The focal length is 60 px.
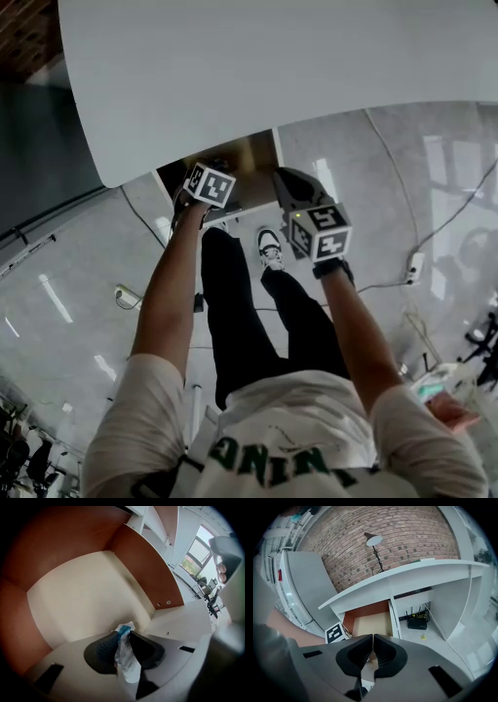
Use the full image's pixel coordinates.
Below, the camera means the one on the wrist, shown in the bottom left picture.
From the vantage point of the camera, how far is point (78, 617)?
0.273 ft

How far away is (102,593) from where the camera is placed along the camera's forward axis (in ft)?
0.363

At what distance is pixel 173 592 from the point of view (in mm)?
112

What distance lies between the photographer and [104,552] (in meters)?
0.128

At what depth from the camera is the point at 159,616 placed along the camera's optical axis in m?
0.147

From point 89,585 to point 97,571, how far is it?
0.129ft

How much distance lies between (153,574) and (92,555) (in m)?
0.158

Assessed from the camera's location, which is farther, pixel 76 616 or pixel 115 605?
pixel 115 605

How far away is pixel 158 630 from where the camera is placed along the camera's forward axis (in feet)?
0.381

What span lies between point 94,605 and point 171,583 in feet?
0.565

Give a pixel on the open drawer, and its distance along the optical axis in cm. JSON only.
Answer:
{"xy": [88, 590], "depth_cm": 9.8}

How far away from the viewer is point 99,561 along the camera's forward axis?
11.7 cm

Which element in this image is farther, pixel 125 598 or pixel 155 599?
pixel 155 599

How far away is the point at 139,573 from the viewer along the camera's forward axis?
14.2 centimetres

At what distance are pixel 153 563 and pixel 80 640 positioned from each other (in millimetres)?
230

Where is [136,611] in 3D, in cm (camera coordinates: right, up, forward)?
(3.4, -1.9, 14.2)

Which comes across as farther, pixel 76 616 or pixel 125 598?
pixel 125 598

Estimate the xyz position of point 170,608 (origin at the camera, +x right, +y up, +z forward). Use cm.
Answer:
(13.5, -1.3, 13.5)
